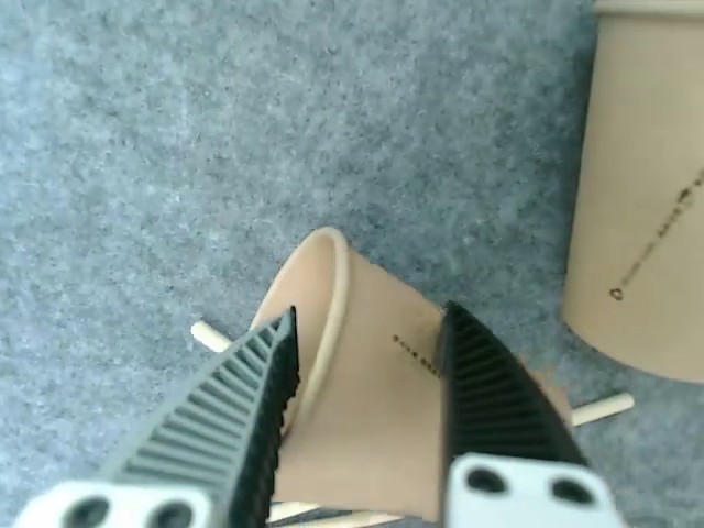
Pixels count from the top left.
How far into the scene is the surface at <603, 407>, counting from the camera in cm? No need to be exact. Return JSON.

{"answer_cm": 18}

dist the surface at <393, 92> to the surface at <573, 41> in cm? No need to be exact. Return JSON.

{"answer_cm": 6}

Find the distance between the surface at <573, 41> and the camera. Answer in cm. No need to be exact. Return JSON.

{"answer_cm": 15}

Find the distance between the surface at <393, 92> and the camera. Answer in cm. No need to be exact. Return JSON.

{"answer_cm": 15}

Range to the surface at <393, 165> in cm? No need to be exact. Return JSON.

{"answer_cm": 16}

